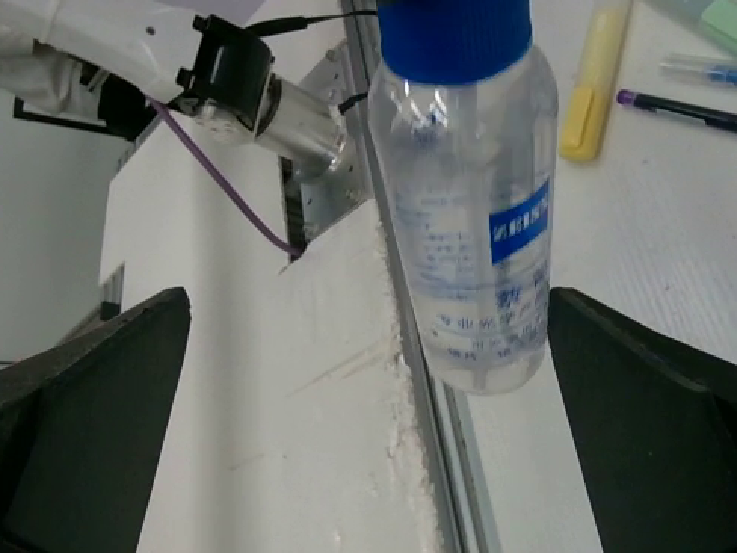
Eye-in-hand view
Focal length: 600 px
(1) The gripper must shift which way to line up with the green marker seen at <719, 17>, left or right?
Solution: Right
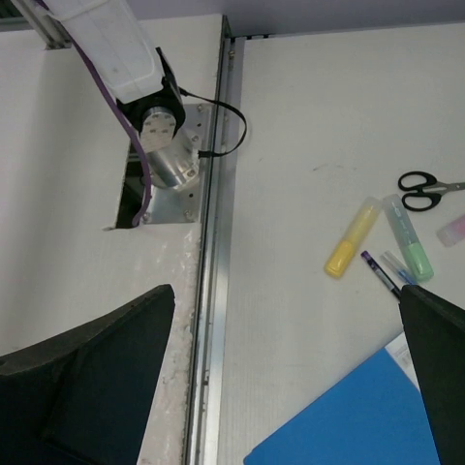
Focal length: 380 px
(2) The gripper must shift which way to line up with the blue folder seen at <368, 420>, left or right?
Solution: Right
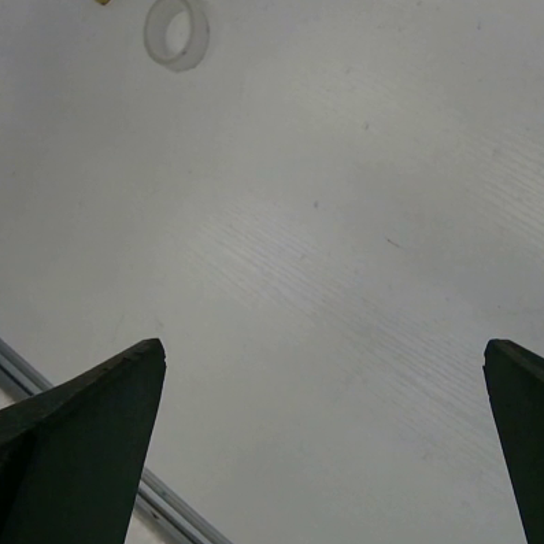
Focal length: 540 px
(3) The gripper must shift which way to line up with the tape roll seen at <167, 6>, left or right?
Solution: Left
